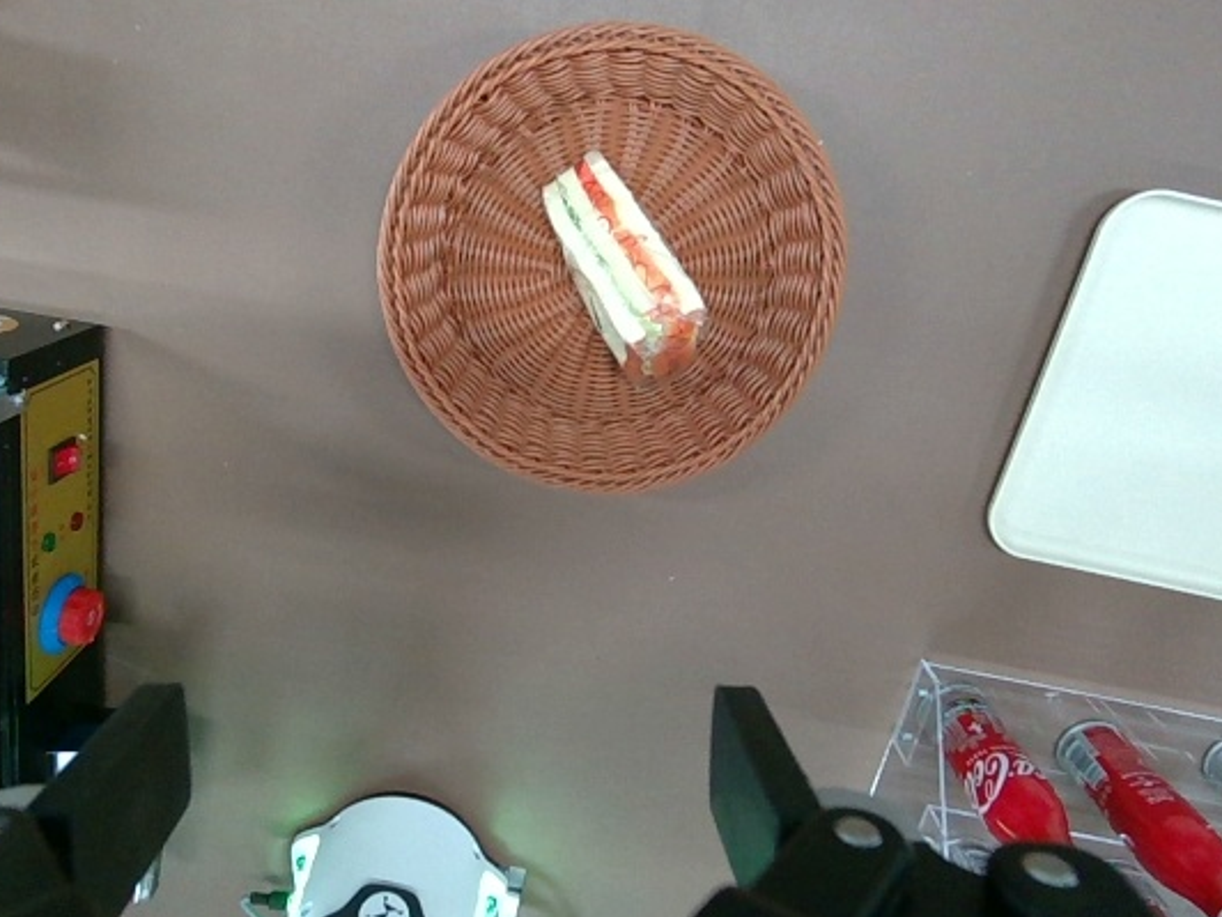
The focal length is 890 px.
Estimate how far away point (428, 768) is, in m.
0.743
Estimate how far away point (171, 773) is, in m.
0.143
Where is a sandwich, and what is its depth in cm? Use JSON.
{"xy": [625, 270], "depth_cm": 51.3}
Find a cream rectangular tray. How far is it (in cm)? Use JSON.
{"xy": [1149, 405], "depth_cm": 61.6}
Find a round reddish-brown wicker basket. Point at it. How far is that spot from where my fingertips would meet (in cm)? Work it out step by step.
Where the fingertips would meet: at (456, 699), depth ≈ 16.3 cm
Round reddish-brown wicker basket: at (474, 359), depth ≈ 62.0 cm
Ahead = object depth - fingertip depth = 62.0 - 16.3 = 45.7 cm
Right of the fingertips ≈ -2.2 cm
Down from the fingertips ≈ -9.0 cm
Distance = √(ahead² + right² + down²) = √(45.7² + (-2.2)² + (-9.0)²) = 46.6 cm
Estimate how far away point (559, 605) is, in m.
0.691
